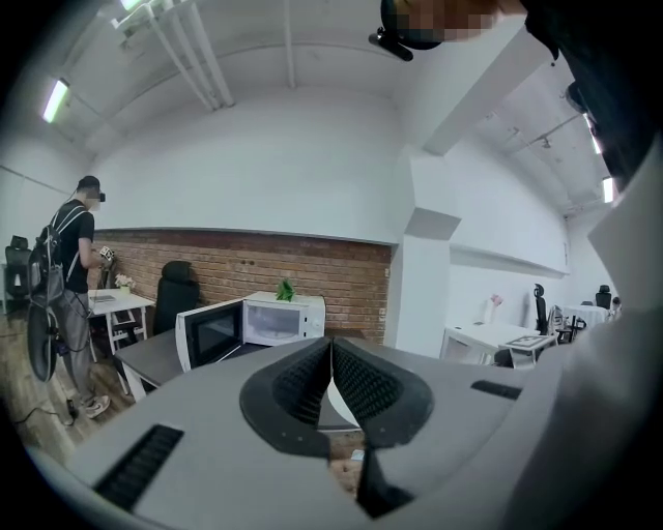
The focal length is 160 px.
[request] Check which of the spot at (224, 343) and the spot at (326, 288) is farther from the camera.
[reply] The spot at (326, 288).
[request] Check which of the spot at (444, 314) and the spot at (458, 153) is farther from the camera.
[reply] The spot at (458, 153).
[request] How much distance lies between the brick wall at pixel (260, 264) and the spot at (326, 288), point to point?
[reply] Around 0.518 metres.
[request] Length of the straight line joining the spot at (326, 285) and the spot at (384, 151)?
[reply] Around 1.204 metres.
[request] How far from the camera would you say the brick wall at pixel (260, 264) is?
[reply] Around 1.089 metres.
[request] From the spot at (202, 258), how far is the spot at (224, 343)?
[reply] Around 0.837 metres.
